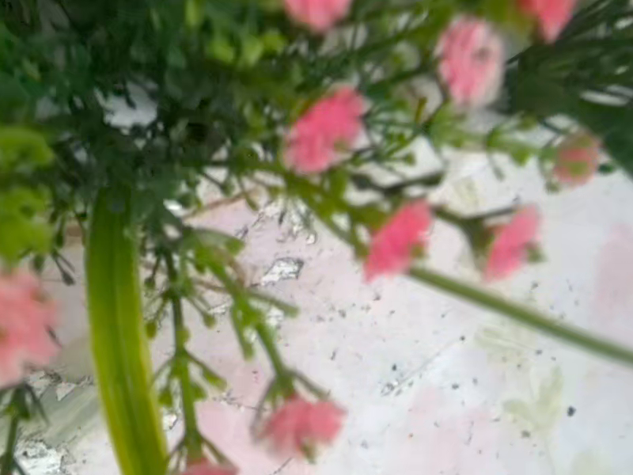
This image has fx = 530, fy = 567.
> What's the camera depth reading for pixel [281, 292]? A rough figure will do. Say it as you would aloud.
twenty-two centimetres
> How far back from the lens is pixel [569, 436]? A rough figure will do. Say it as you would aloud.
twenty-nine centimetres
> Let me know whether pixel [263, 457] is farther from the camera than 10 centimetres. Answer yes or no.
yes
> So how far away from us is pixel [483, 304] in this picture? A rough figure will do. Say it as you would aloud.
twenty-seven centimetres
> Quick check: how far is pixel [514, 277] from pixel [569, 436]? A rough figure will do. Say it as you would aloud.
seven centimetres
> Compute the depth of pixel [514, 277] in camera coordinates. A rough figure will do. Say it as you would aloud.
twenty-eight centimetres
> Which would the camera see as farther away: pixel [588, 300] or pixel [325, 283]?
pixel [588, 300]
